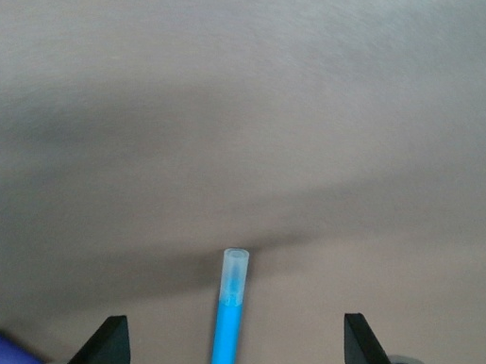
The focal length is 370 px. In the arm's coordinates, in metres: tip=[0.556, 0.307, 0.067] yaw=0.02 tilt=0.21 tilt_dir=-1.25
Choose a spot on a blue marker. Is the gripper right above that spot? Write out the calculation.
Blue marker: pixel (236, 257)
Spot straight below the gripper: (235, 254)
Gap right in the image: about 0.001 m
Gap up in the image: about -0.002 m
Image right, in the arm's axes = (cos(yaw), sin(yaw)) = (cos(0.02), sin(0.02)) = (1.000, 0.020)
Image up, in the arm's axes = (-sin(yaw), cos(yaw)) = (-0.020, 1.000)
Move = gap right * image right + gap up * image up = 0.001 * (1.000, 0.020) + (-0.002) * (-0.020, 1.000) = (0.001, -0.002) m
Goal = tip + move = (0.556, 0.307) + (0.001, -0.002) = (0.557, 0.305) m
Distance to move = sqrt(0.001^2 + (-0.002)^2) = 0.002 m
Lined up (within 0.02 m)? 0.002 < 0.02, so yes
